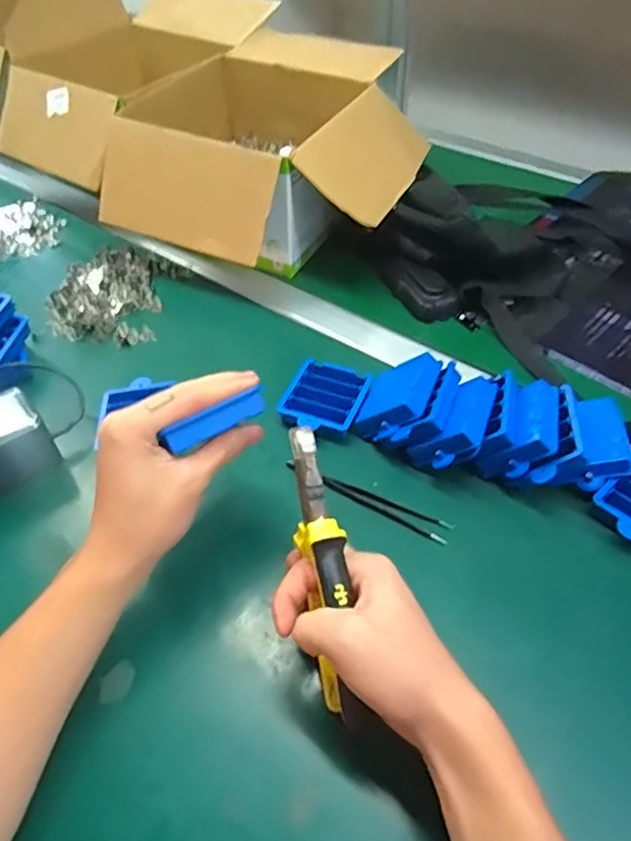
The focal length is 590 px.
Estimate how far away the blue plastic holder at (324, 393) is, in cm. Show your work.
Edge pixels: (287, 387), (359, 411)
Physical size across the view ≈ 6.5 cm
Size in pixels = √((359 − 287)² + (411 − 387)²) = 76 px
Distance from the camera = focal length × physical size ÷ size in pixels = 590 × 6.5 ÷ 76 = 50.5 cm
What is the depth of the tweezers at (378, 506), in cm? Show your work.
Edge pixels: (324, 484), (442, 537)
Physical size across the view ≈ 9.6 cm
Size in pixels = √((442 − 324)² + (537 − 484)²) = 129 px
Distance from the camera = focal length × physical size ÷ size in pixels = 590 × 9.6 ÷ 129 = 43.9 cm
